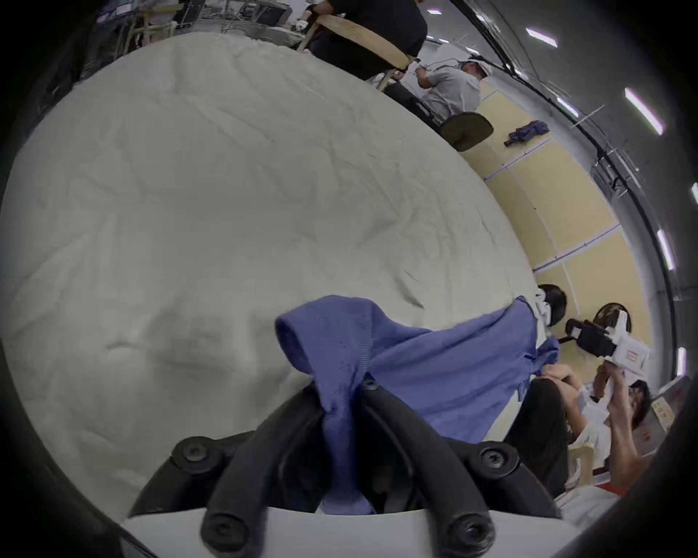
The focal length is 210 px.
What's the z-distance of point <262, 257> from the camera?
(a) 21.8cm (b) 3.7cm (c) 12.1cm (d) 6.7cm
(c) 12.1cm
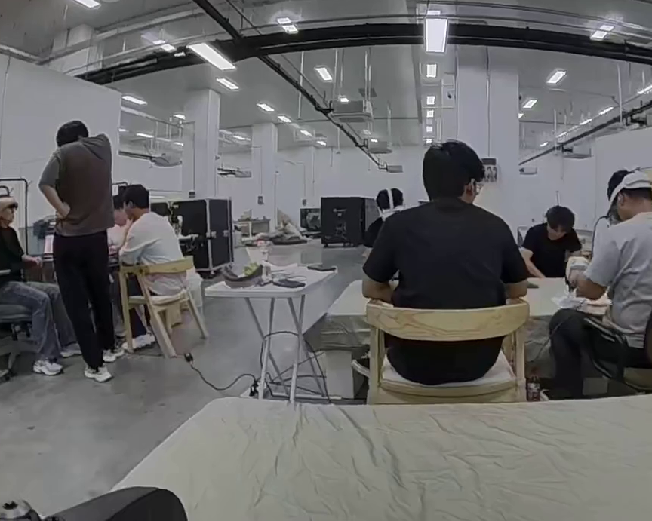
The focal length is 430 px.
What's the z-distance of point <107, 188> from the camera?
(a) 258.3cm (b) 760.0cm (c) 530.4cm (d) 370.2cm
(a) 258.3cm
